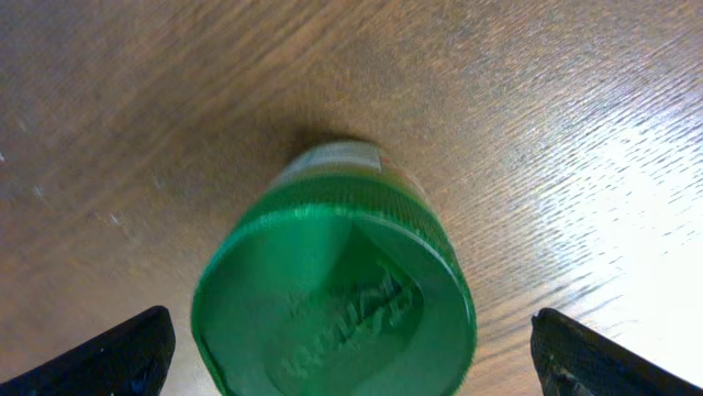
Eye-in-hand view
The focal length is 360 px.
Next: the point at column 35, row 318 or the point at column 560, row 173, which is closer to the camera? Tell me briefly. -> The point at column 560, row 173.
How far from the camera would you say the point at column 446, row 59 is? Roughly is fine. Tell me briefly. -> Around 14 cm.
Judging from the image, how far is the point at column 446, row 59 from the point at column 644, row 341? Roughly is fine. Tell me briefly. -> About 17 cm, straight-line.
which is deeper the point at column 438, row 61 or the point at column 644, row 341
Tell me briefly. -> It would be the point at column 644, row 341.
The point at column 531, row 97 — depth? Roughly is fine. Tell me briefly. -> Depth: 14 cm.
